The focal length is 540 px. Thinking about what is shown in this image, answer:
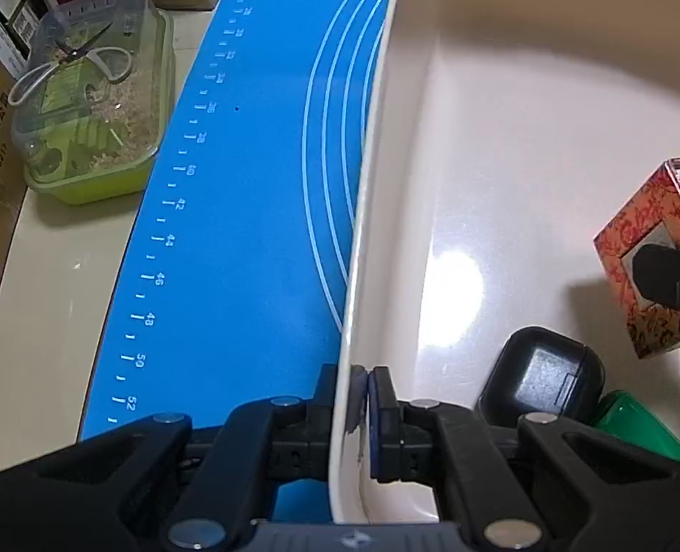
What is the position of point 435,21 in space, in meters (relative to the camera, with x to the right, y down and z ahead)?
(0.050, -0.136, 0.261)

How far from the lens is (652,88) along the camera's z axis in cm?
27.0

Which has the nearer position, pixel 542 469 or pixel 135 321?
pixel 542 469

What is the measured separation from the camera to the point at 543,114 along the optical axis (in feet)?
0.88

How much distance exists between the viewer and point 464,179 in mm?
254

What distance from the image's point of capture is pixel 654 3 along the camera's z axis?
0.772 ft

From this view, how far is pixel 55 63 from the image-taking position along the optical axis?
669 mm

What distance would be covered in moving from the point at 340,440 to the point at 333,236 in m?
0.16

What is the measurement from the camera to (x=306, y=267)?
24.5 cm

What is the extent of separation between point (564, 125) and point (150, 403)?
25.0 centimetres

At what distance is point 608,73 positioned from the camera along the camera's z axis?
275mm

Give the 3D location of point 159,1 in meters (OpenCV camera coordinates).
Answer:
(-0.367, -0.545, 0.934)

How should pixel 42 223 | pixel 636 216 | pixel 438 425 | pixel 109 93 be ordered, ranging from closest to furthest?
1. pixel 438 425
2. pixel 636 216
3. pixel 109 93
4. pixel 42 223

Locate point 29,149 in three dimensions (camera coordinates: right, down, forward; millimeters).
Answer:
(-453, -178, 674)

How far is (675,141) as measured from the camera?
25.8 centimetres

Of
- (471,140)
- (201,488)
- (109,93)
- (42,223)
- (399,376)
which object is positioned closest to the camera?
(201,488)

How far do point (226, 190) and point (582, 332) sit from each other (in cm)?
18.2

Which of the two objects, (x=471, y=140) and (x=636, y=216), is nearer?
(x=636, y=216)

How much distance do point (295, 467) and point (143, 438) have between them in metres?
0.03

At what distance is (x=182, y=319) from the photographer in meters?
0.24

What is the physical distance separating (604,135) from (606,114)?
0.049 ft

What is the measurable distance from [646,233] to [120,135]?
70.9cm

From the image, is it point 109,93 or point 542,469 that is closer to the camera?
point 542,469
